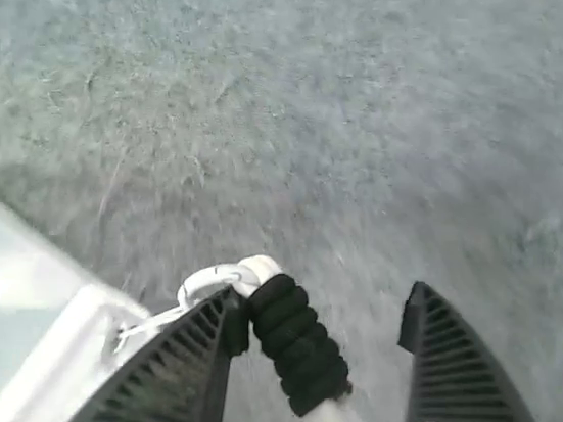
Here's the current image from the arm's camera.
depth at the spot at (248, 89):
31.0 centimeters
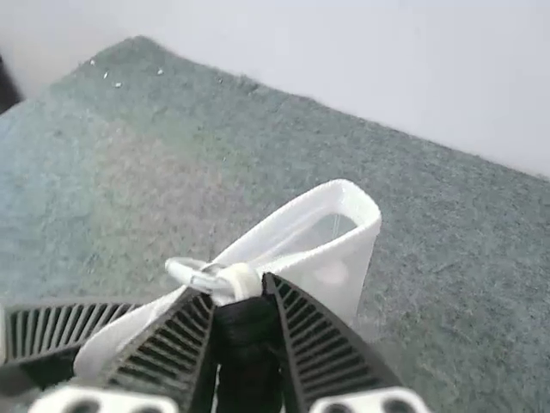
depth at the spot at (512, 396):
34.0 centimeters
